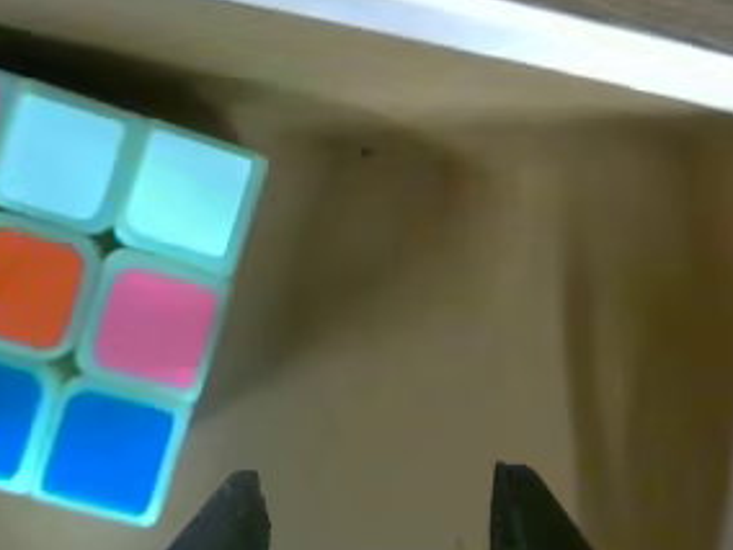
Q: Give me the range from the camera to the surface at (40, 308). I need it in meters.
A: About 0.120 m.
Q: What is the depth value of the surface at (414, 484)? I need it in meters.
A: About 0.188 m.
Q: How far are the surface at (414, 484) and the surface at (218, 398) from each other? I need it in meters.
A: About 0.047 m.
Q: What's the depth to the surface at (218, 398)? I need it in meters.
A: About 0.180 m.
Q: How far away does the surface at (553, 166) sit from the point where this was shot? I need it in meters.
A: About 0.182 m.
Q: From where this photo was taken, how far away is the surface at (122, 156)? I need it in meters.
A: About 0.120 m.
